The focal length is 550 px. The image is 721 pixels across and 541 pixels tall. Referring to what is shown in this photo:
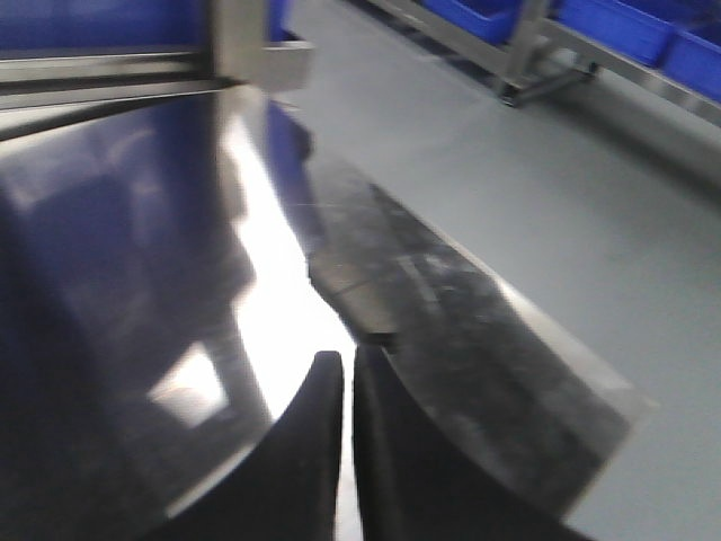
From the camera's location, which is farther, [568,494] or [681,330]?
[681,330]

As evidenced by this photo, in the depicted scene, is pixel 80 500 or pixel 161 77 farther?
pixel 161 77

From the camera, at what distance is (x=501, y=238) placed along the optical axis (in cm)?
167.7

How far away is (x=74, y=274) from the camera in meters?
0.446

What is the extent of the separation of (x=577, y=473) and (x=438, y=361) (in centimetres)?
11.5

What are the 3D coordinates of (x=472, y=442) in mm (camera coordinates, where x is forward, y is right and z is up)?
(392, 88, -138)

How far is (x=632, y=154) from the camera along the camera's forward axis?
2.140 meters

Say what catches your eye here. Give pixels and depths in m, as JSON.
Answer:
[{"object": "shiny steel tabletop", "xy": [124, 248], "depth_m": 0.478}]

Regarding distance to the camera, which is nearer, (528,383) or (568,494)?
(568,494)

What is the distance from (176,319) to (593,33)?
2072 mm

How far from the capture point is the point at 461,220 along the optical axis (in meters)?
1.705

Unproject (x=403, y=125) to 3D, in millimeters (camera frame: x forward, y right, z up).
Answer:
(2032, 207, 435)

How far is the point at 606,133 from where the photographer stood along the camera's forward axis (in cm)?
222.4

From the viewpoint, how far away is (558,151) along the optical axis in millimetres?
2065

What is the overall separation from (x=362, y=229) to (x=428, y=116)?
1.690m

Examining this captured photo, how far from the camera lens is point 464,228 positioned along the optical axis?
1683 mm

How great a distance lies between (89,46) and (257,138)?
22.5 centimetres

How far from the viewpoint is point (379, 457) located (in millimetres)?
77
